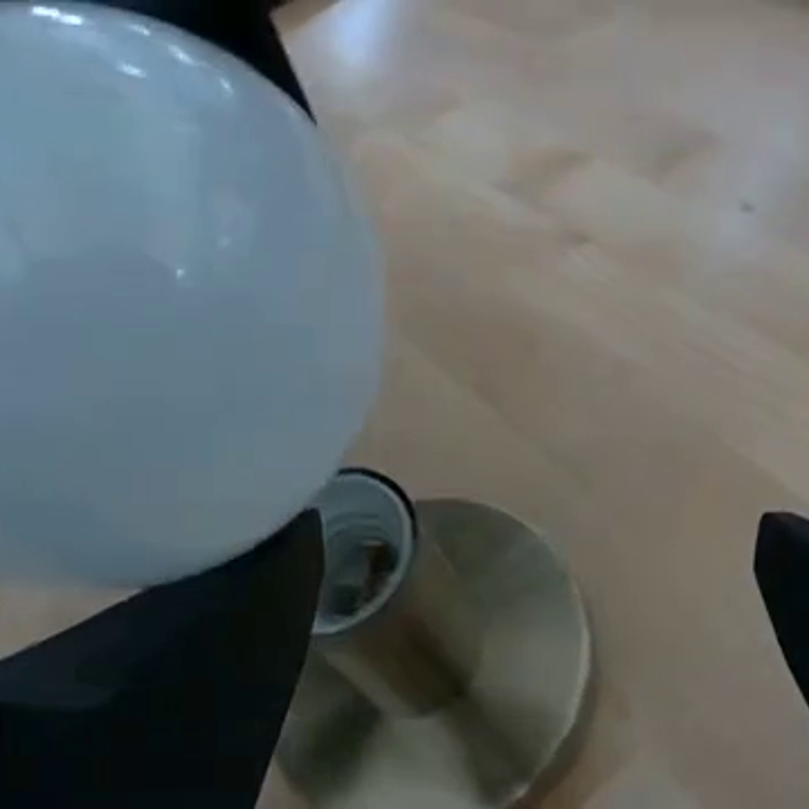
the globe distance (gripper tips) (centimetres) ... 7.0
